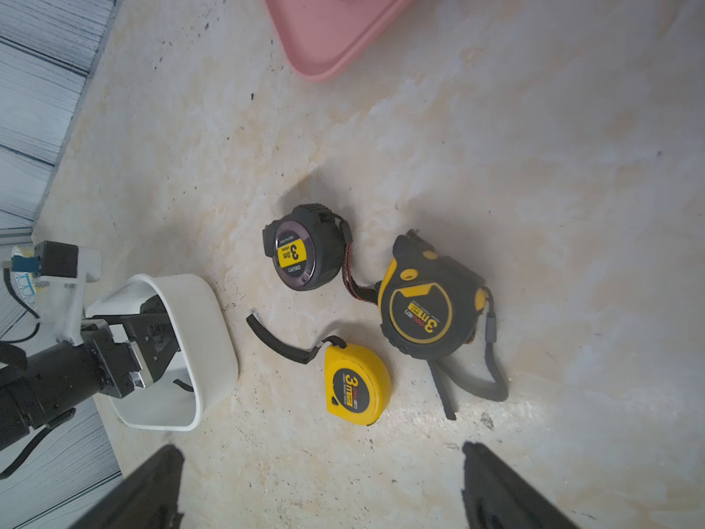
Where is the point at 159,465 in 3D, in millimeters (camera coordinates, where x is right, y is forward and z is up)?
(-51, 72, -50)

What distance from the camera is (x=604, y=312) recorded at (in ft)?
0.58

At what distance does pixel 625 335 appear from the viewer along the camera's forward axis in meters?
0.17

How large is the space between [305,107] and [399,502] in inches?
12.89

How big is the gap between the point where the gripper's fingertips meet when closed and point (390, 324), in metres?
0.11

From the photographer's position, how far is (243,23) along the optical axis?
0.836 ft

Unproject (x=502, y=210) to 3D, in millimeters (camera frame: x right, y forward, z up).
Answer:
(89, 191, 30)

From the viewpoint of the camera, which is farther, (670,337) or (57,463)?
(57,463)

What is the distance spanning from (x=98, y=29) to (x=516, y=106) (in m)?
0.50

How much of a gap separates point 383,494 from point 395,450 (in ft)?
0.17

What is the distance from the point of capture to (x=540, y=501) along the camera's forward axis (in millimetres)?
70

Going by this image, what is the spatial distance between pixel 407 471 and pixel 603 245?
212 mm

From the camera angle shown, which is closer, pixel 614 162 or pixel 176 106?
pixel 614 162

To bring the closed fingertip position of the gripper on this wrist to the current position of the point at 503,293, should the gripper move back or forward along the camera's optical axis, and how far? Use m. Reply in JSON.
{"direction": "forward", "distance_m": 0.106}

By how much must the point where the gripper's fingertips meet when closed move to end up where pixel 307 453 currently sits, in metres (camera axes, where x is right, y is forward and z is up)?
(-0.041, 0.216, -0.136)

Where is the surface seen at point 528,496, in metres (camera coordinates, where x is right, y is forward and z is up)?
(0.041, 0.071, -0.050)

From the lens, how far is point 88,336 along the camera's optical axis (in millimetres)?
241

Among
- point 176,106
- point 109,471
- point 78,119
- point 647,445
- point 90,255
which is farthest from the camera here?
point 109,471

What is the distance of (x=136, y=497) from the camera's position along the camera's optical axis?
2.41 inches

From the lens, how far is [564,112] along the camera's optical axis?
17.1 cm

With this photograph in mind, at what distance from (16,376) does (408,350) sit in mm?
302

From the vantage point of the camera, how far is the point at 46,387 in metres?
0.22

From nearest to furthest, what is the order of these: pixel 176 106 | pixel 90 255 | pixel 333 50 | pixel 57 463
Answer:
1. pixel 333 50
2. pixel 90 255
3. pixel 176 106
4. pixel 57 463

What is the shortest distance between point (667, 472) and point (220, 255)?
37.1cm

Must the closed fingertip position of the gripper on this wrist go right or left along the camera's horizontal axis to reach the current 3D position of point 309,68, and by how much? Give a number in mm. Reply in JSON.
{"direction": "left", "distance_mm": 25}

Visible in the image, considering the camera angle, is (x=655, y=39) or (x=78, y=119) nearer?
(x=655, y=39)

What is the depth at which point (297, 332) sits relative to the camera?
286 millimetres
